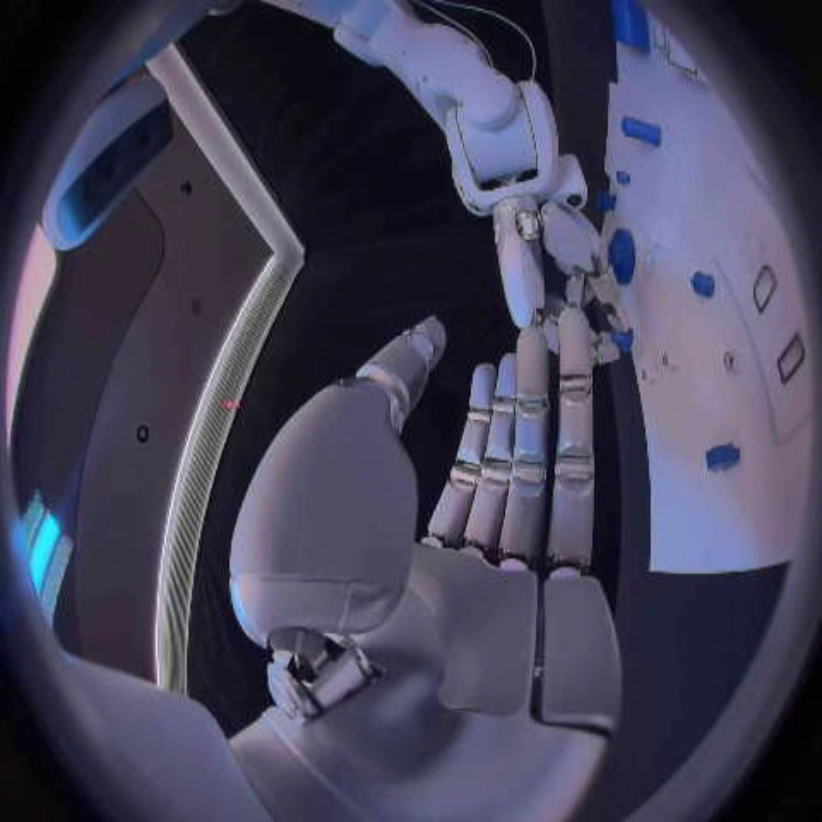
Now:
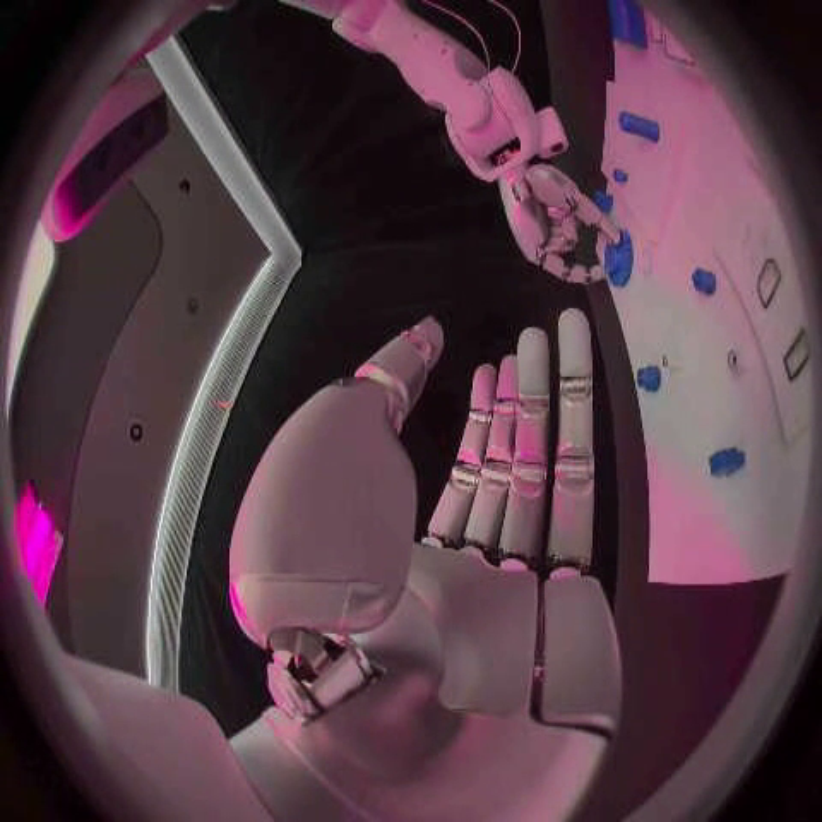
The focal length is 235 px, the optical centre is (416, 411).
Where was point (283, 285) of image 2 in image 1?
[286, 284]
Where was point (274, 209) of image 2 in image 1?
[276, 210]
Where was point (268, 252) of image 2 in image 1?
[270, 252]
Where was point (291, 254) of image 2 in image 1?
[294, 253]
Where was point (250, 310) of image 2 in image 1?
[253, 311]
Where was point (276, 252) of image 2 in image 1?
[278, 252]
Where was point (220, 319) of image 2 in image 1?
[223, 320]
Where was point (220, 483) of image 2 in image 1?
[224, 483]
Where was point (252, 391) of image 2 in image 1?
[256, 391]
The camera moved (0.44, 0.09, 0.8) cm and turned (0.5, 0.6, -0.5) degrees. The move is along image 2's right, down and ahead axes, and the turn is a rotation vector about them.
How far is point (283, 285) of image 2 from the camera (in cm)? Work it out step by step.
Same point in image 1: (286, 284)
Lens distortion: too large to triangulate
Depth ≈ 126.6 cm
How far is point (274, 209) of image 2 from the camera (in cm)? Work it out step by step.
Same point in image 1: (276, 210)
Lens distortion: too large to triangulate
Depth ≈ 103.7 cm
